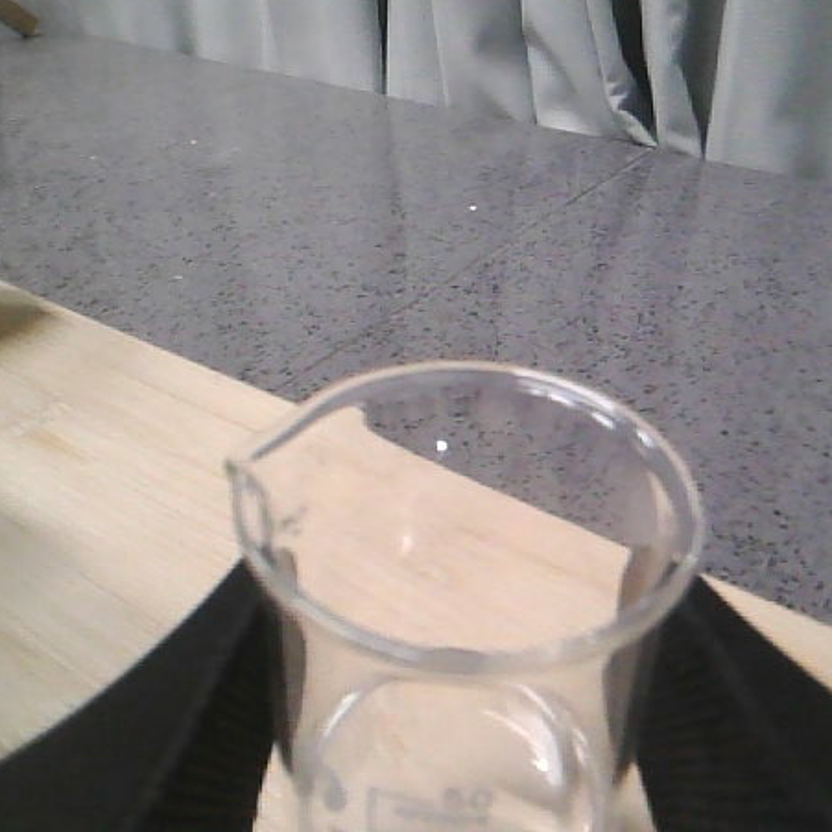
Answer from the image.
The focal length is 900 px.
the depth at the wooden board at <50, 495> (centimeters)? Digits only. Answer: 22.6
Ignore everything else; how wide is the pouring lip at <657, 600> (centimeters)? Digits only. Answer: 5.1
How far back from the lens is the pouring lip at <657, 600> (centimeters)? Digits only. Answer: 10.1
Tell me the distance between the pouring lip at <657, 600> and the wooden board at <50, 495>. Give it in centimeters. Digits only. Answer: 17.7
